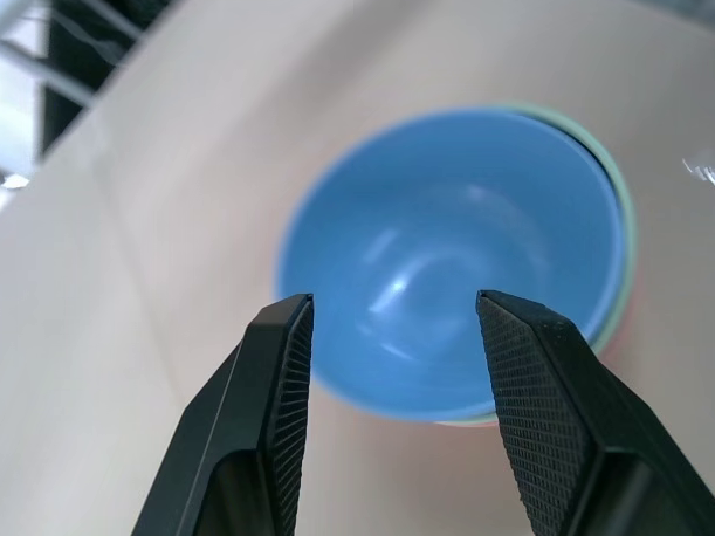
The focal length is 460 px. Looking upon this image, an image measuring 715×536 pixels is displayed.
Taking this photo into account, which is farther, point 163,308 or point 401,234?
point 163,308

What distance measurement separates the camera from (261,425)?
0.201 feet

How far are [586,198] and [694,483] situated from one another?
12.9 centimetres

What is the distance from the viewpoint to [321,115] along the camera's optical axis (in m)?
0.380

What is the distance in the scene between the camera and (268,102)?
16.59 inches

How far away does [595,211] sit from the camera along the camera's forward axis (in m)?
0.165

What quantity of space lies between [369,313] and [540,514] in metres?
0.160

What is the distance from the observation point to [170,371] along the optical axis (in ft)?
1.136

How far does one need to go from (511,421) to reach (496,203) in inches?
5.68

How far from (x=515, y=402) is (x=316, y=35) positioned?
428 millimetres

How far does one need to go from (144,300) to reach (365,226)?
25.5 centimetres

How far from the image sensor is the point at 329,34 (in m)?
0.420

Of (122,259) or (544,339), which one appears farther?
(122,259)

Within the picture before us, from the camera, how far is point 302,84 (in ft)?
1.341

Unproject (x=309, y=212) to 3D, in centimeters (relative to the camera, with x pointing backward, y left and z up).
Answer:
(-21.5, 2.2, 2.6)

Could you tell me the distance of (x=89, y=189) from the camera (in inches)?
20.73

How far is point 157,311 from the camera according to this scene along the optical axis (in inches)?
14.98

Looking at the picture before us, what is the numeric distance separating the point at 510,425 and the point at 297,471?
0.129 feet

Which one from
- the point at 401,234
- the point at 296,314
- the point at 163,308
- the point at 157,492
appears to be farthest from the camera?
the point at 163,308

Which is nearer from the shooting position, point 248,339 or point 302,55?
point 248,339

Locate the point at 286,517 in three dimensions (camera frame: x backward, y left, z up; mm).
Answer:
(-69, 11, -38)

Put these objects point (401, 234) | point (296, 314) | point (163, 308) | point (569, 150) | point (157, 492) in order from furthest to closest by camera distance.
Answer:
point (163, 308) > point (401, 234) > point (569, 150) > point (296, 314) > point (157, 492)

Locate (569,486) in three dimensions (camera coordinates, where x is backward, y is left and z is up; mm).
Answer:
(-63, -29, -30)
